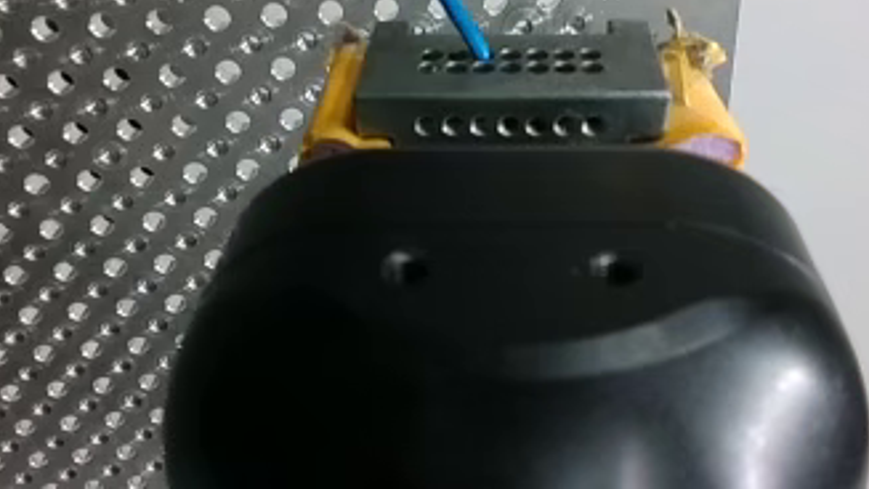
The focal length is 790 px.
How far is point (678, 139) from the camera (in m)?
0.124
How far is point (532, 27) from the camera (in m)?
0.304
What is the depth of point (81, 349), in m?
0.353
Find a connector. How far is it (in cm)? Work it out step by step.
Location: (506, 83)
Opposite edges: (357, 85), (668, 85)
Size in the image = 668 − 357 = 311 px
True size ≈ 4.8 cm
Distance = focal length × true size ÷ size in the image = 790 × 4.8 ÷ 311 = 12.2 cm
